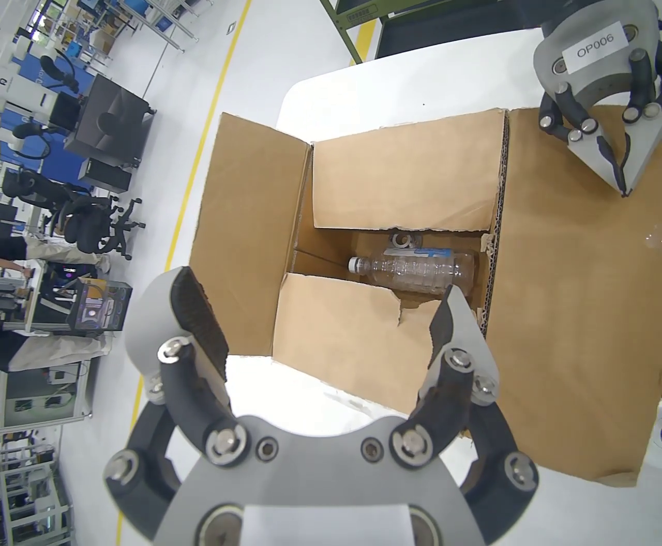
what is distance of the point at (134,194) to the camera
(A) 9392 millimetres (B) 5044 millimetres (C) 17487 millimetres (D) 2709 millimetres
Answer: D
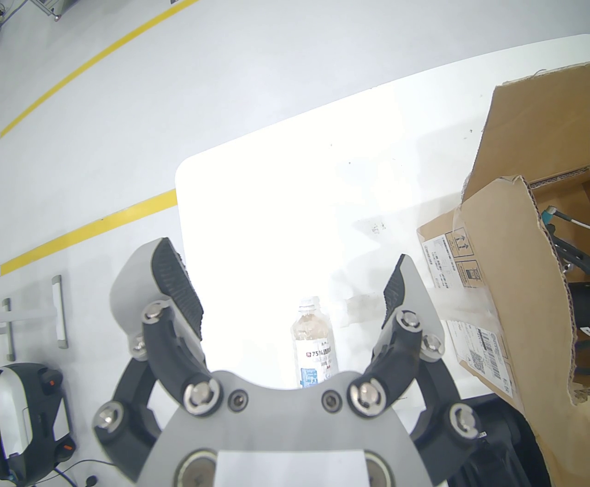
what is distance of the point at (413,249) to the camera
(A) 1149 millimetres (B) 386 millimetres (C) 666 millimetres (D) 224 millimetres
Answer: B
